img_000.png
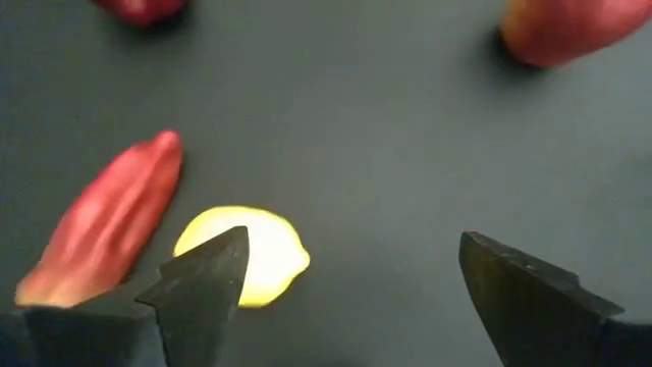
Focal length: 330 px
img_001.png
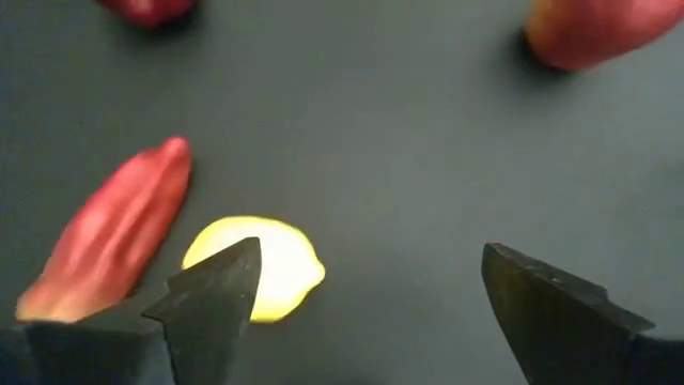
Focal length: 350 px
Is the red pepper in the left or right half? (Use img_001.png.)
left
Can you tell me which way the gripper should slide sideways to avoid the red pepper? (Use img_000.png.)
right
